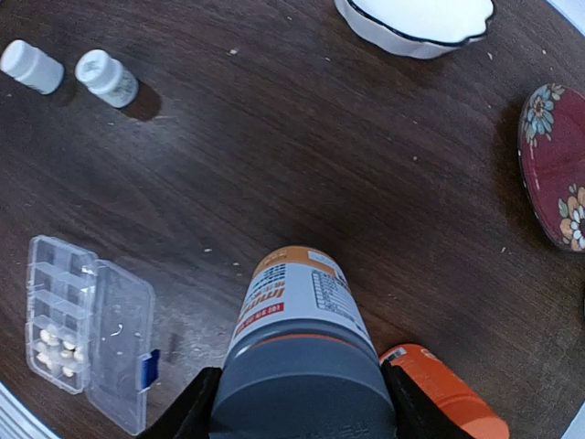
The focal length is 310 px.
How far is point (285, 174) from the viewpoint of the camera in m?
0.212

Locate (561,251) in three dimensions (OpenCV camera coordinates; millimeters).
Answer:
(248, 33, 215)

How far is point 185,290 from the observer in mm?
208

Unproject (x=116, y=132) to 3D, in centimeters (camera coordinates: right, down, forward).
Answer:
(-14.2, -6.7, 21.0)

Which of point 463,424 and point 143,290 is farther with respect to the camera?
point 143,290

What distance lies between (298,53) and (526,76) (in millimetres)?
219

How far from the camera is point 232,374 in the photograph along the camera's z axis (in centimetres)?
7.1

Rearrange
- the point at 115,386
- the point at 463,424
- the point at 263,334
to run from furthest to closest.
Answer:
the point at 115,386 → the point at 463,424 → the point at 263,334

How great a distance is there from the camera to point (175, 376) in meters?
0.206

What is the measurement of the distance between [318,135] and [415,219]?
0.091m

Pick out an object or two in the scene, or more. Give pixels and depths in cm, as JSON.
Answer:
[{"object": "floral plate", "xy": [553, 165], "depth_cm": 21.0}]

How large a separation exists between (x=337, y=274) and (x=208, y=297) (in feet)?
0.353

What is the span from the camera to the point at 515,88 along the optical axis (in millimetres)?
218

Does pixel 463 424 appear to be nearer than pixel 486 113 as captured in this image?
Yes

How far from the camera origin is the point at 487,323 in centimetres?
21.2

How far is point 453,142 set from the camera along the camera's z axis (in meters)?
0.215

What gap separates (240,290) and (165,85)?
0.165 meters

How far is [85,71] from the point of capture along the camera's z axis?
0.530ft
